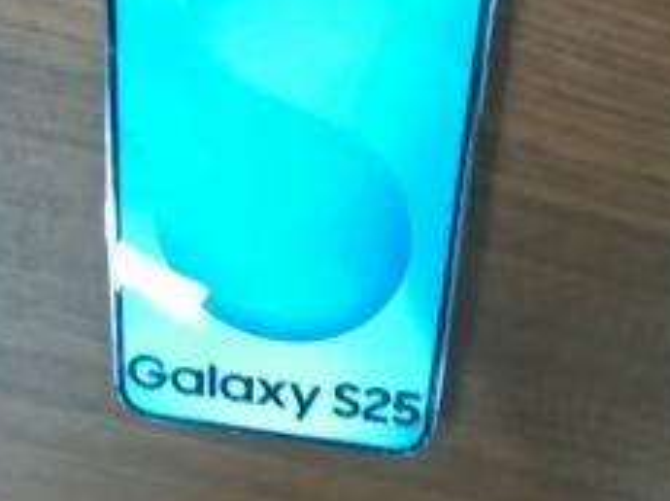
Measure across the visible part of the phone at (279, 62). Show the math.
True size ≈ 7.0 cm
Edge pixels: (110, 42), (483, 88)
Size in pixels = sqrt((483 - 110)^2 + (88 - 42)^2) = 376 px
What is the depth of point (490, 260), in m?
0.197
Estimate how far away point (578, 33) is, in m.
0.178
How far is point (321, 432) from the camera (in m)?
0.205
